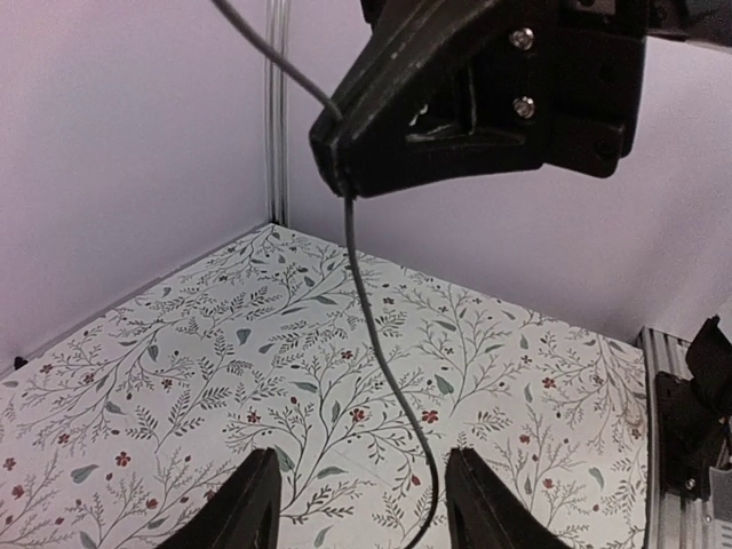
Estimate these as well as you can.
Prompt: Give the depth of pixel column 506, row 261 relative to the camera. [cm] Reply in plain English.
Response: The distance from the camera to pixel column 506, row 261 is 61 cm.

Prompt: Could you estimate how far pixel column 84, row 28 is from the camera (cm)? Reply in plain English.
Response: Pixel column 84, row 28 appears at a camera distance of 34 cm.

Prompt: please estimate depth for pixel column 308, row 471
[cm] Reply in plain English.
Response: Pixel column 308, row 471 has a depth from the camera of 32 cm.

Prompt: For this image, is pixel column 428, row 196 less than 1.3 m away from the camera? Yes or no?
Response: Yes

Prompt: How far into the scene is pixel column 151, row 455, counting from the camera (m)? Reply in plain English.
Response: The z-distance from the camera to pixel column 151, row 455 is 0.31 m.

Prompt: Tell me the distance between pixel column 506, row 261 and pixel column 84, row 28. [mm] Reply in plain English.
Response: Going straight from pixel column 506, row 261 to pixel column 84, row 28 covers 710 mm.

